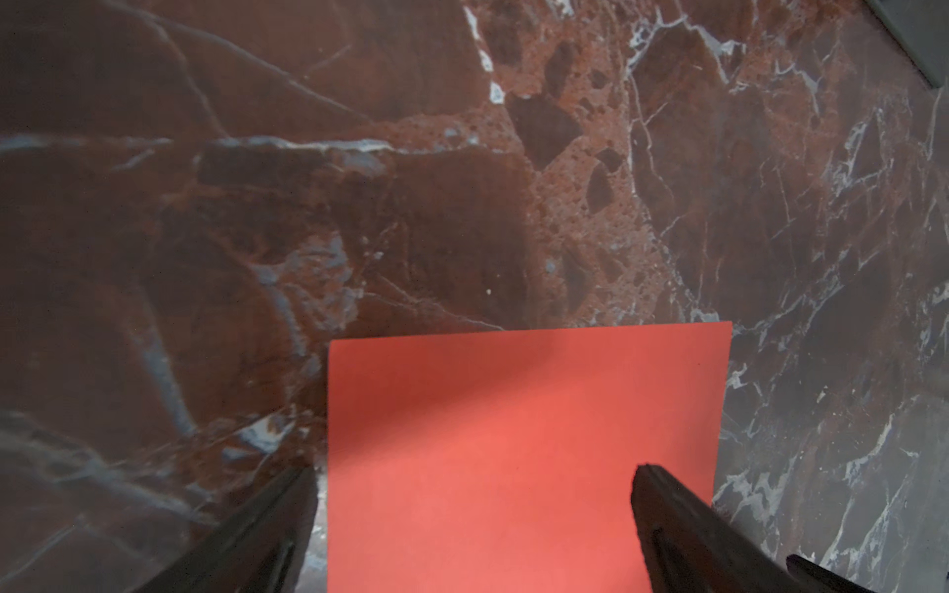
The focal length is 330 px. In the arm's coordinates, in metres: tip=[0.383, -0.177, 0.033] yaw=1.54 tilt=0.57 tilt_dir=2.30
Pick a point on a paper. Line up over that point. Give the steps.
Paper: at (518, 451)
Where the gripper would land: (445, 443)
Gap right in the picture ≈ 0.029 m
Gap up in the picture ≈ -0.010 m
Picture right, in the arm's axes = (cos(yaw), sin(yaw)) = (cos(1.54), sin(1.54)) = (0.031, 1.000)
Picture up, in the arm's axes = (-sin(yaw), cos(yaw)) = (-1.000, 0.031)
Move = gap right × picture right + gap up × picture up = 0.029 × (0.031, 1.000) + (-0.010) × (-1.000, 0.031) = (0.011, 0.029) m
Goal = tip + move = (0.383, -0.177) + (0.011, 0.029) = (0.394, -0.148) m
Length of the move = √(0.011² + 0.029²) = 0.031 m
Lined up already (within 0.02 m)? 0.031 ≥ 0.02, so no
